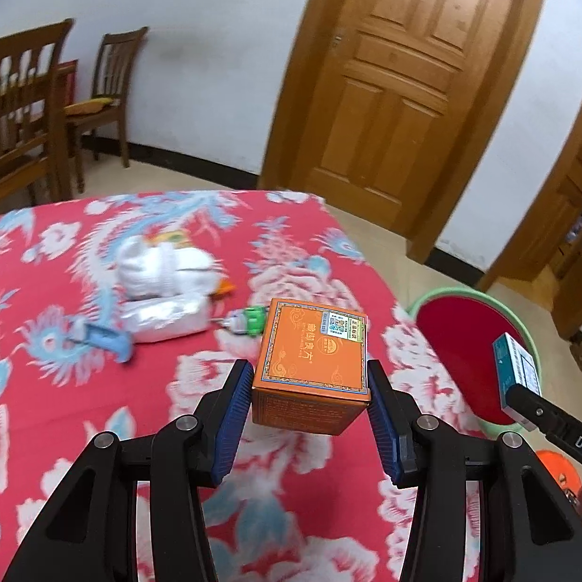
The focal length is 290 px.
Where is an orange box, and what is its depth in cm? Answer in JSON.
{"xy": [310, 376], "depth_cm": 10.4}
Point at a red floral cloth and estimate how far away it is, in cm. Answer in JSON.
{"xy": [305, 506], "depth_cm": 15.3}
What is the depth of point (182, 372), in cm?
19.9
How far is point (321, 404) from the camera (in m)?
0.104
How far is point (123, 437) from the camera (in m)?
0.148
